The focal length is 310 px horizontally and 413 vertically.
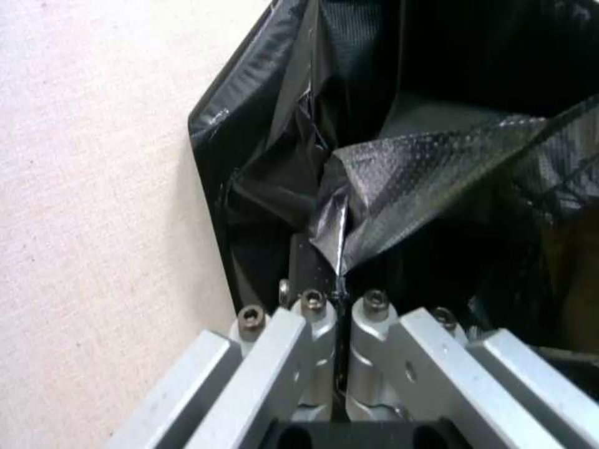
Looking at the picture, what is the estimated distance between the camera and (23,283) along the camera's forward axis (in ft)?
0.578

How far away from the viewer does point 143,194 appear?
0.196 m

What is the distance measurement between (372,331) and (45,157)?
20.2 cm

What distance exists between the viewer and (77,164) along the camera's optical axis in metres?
0.185

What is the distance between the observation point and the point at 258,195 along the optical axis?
177 millimetres

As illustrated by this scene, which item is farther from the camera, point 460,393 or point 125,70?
point 125,70

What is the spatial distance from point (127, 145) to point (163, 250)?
0.180 ft

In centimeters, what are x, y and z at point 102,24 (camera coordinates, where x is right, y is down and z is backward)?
(-12.1, -9.4, -18.4)

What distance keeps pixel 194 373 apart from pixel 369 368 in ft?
0.184

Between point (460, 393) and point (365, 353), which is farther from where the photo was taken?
point (365, 353)

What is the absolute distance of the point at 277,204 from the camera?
0.177 meters

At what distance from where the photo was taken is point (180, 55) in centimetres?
19.9

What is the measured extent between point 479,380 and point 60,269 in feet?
0.716

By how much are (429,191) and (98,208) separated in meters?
0.191

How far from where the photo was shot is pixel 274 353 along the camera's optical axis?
0.080 metres

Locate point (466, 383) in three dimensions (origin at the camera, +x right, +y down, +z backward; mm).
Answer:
(38, 26, -68)

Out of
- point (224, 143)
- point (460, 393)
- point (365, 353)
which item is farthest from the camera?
point (224, 143)

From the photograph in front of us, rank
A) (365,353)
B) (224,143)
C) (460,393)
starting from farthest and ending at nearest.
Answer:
(224,143), (365,353), (460,393)

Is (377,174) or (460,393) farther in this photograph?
(377,174)

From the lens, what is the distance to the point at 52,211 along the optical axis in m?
0.181

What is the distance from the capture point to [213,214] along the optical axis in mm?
187

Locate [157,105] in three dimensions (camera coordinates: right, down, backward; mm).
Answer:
(-92, -59, -196)

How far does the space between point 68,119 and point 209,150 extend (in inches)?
3.61
